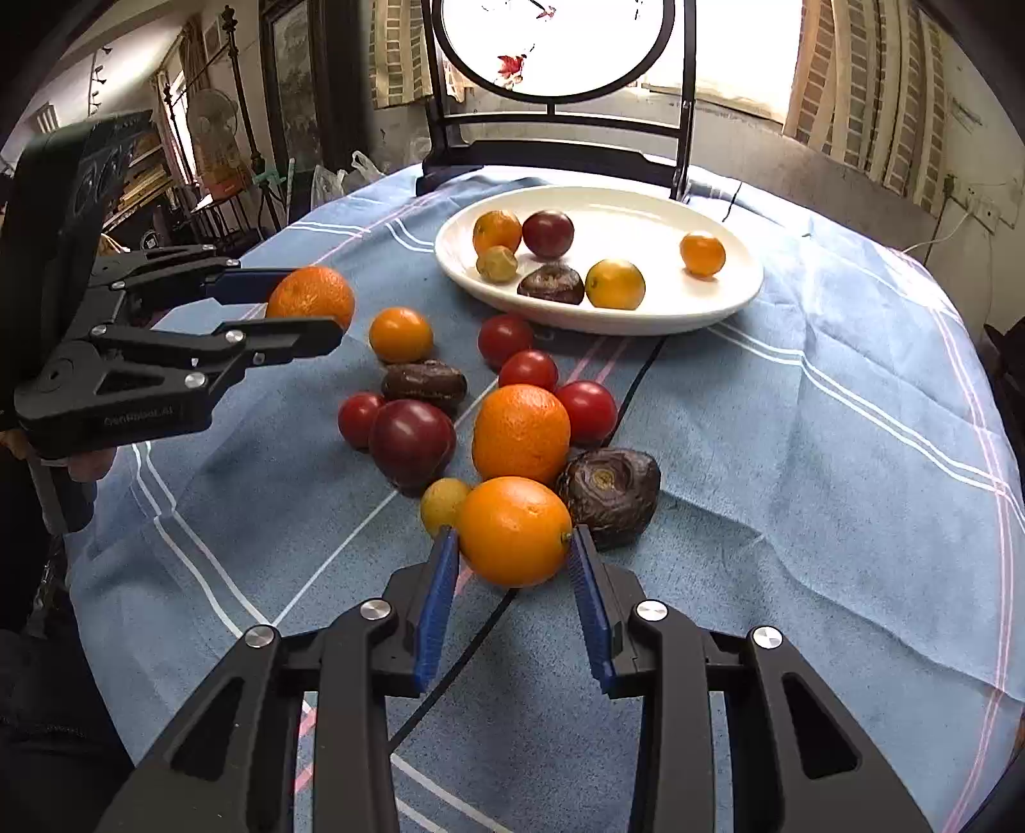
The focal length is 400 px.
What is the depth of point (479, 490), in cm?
12.5
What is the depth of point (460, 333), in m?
0.25
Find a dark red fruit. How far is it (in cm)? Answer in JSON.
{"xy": [410, 435], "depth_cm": 15.9}
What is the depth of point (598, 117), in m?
0.35
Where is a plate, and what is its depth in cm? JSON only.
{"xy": [631, 227], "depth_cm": 32.6}
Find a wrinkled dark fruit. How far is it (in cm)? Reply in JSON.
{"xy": [606, 490], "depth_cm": 14.8}
